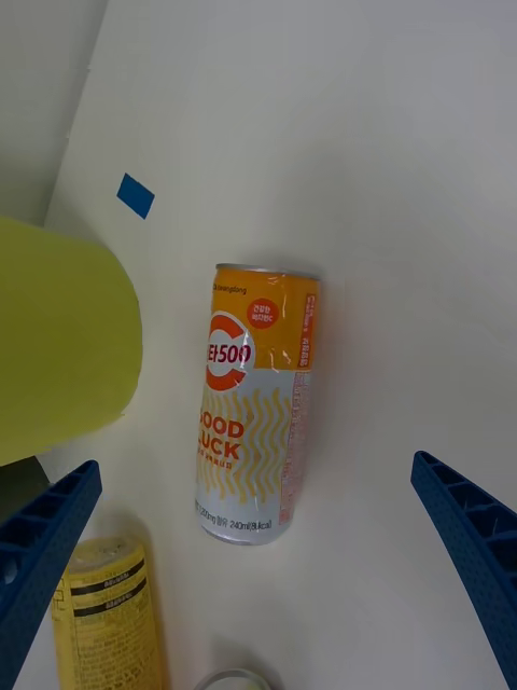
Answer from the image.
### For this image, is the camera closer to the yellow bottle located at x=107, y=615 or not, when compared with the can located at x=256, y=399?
no

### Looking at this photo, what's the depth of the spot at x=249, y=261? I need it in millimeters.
Estimated at 246 mm.

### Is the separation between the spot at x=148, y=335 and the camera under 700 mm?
yes

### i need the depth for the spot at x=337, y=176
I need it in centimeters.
Estimated at 21.3 cm.

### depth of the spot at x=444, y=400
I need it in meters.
Close to 0.190 m.

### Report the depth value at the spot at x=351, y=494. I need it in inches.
8.5 in.

